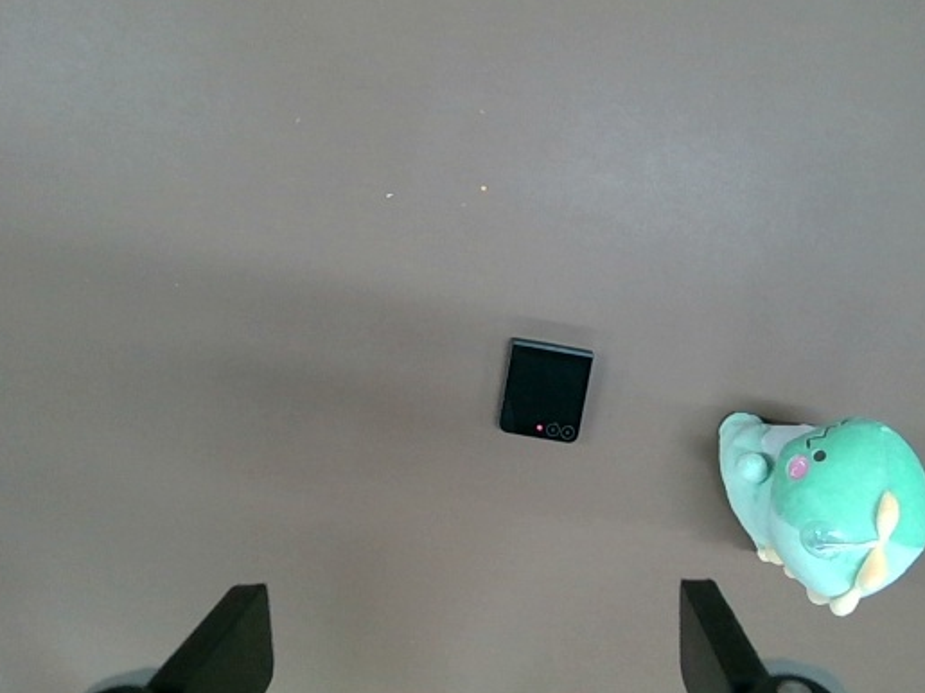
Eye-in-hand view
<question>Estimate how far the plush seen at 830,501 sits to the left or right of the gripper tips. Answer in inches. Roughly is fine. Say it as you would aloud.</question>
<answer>right by eight inches</answer>
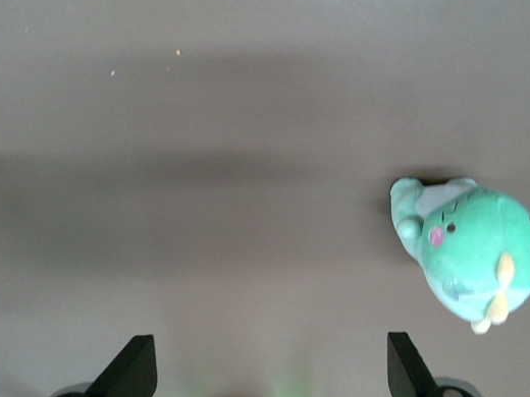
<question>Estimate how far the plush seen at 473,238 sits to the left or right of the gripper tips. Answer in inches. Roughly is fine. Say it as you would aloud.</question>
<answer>right by six inches</answer>
